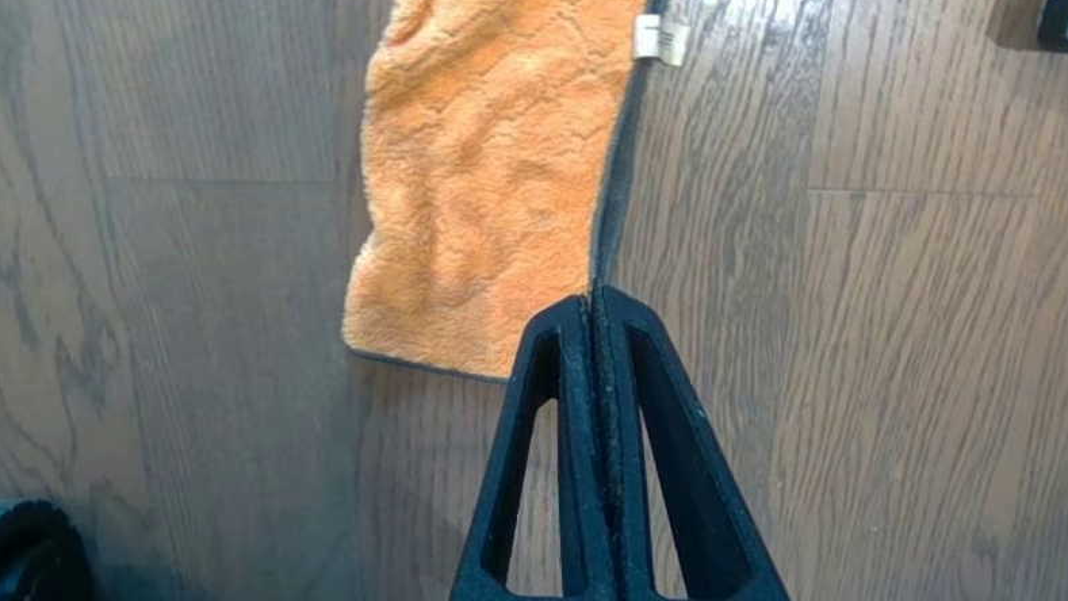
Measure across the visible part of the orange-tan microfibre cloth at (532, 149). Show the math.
Real size ≈ 14.1 cm
Endpoints: (364, 116), (629, 169)
Size in the image = sqrt((629 - 364)^2 + (169 - 116)^2) = 270 px
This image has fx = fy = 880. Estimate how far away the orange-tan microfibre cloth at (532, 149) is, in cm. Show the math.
Depth = focal length * real size / size in the image = 880 * 14.1 / 270 = 46.0 cm
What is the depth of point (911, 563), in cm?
54.6
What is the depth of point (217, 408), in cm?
52.4
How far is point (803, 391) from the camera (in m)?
0.505
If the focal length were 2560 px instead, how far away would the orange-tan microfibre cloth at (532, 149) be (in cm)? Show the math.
Depth = focal length * real size / size in the image = 2560 * 14.1 / 270 = 133.7 cm
